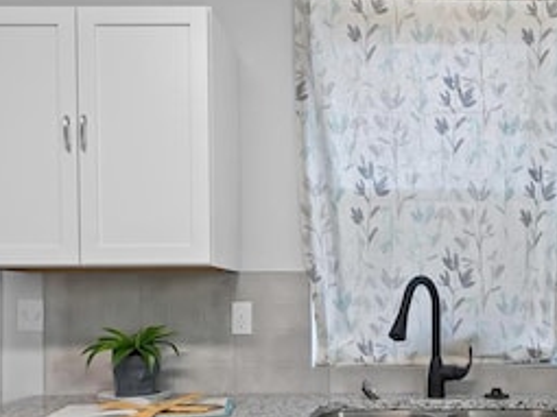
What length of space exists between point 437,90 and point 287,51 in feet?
1.74

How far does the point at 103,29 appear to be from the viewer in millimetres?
2301

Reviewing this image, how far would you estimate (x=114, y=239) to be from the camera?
2.25 metres

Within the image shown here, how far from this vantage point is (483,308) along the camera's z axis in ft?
8.02

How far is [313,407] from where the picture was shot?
7.35 ft

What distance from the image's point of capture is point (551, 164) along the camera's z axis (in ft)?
8.11

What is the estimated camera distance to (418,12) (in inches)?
102

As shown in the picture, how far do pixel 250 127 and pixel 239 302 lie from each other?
0.60 m

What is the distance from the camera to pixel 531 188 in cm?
247

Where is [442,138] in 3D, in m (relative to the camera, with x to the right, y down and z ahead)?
(0.56, -0.24, 2.52)

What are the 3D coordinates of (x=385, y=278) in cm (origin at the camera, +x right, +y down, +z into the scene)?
(37, 24, 250)

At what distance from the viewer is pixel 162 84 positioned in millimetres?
2274

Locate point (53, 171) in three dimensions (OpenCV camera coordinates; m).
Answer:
(-0.63, -0.09, 2.29)

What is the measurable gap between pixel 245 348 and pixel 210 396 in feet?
0.64

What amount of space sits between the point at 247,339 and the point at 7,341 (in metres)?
0.81

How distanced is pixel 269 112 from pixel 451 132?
2.05 ft

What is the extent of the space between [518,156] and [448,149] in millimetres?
241

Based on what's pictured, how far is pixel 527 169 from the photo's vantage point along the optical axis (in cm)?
248
